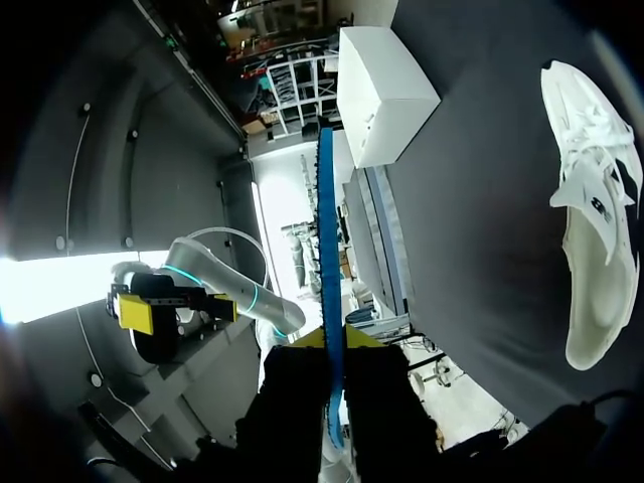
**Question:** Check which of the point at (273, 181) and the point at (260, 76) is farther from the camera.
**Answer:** The point at (273, 181), by depth.

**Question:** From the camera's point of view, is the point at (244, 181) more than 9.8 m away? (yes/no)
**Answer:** No.

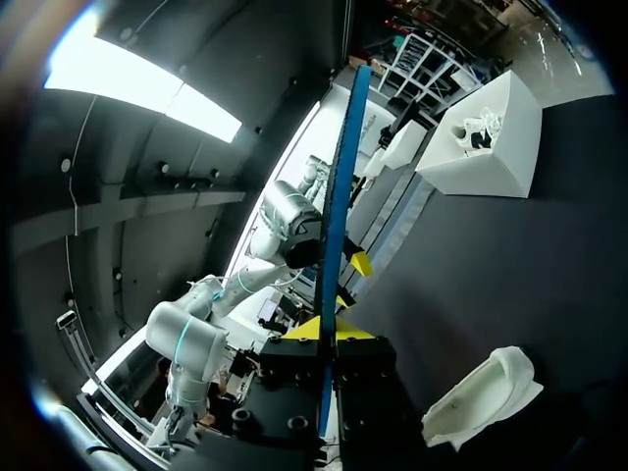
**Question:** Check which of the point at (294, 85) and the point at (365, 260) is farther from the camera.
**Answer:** The point at (294, 85), by depth.

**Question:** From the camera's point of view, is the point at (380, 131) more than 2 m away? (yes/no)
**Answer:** Yes.

